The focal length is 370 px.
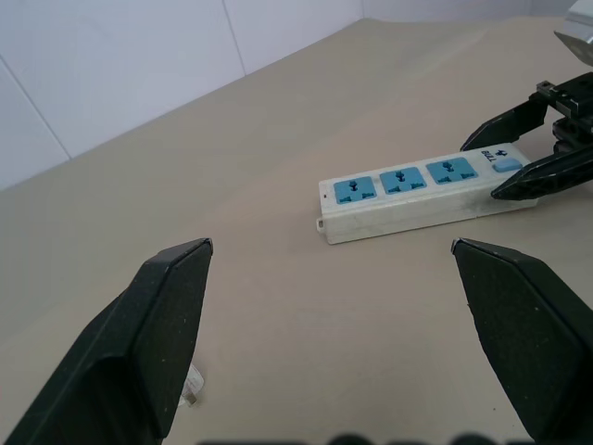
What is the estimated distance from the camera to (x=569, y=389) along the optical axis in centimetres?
6.1

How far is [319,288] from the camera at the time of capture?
0.281m

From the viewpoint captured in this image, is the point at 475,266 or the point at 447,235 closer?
the point at 475,266

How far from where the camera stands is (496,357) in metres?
0.082

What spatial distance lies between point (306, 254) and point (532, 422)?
24.6 centimetres

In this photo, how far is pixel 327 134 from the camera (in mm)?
470

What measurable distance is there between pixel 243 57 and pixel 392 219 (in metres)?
0.596

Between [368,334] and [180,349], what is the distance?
0.610ft

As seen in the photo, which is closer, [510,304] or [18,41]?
[510,304]

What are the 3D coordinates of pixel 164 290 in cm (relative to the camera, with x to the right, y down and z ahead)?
(-2.5, 1.3, 7.0)

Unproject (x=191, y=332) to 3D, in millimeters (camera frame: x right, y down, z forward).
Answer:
(-25, 25, 85)

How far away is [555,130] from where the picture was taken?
0.281 m

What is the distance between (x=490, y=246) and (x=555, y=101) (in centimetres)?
26.9

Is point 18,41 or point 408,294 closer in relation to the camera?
point 408,294

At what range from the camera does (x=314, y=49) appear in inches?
32.27

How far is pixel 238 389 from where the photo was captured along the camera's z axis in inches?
9.11

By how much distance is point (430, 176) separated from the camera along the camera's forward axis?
0.988 feet

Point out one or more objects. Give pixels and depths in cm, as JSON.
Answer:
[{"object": "strip", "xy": [417, 191], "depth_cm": 29.1}]
